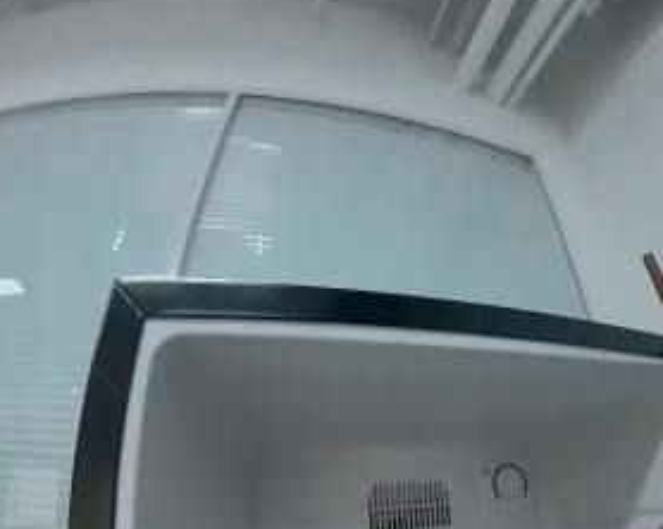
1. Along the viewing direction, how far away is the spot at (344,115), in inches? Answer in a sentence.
Relative to the camera, the spot at (344,115) sits at a depth of 49.3in.
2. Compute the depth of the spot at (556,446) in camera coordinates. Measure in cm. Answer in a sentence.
The spot at (556,446) is at a depth of 31.5cm.
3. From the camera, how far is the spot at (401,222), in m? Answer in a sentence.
Along the camera's viewing axis, the spot at (401,222) is 0.973m out.
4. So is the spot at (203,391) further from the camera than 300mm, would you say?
No.
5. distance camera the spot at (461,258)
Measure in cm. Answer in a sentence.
From the viewpoint of this photo, the spot at (461,258) is 93.3cm away.
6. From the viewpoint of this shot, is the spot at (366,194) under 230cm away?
Yes.
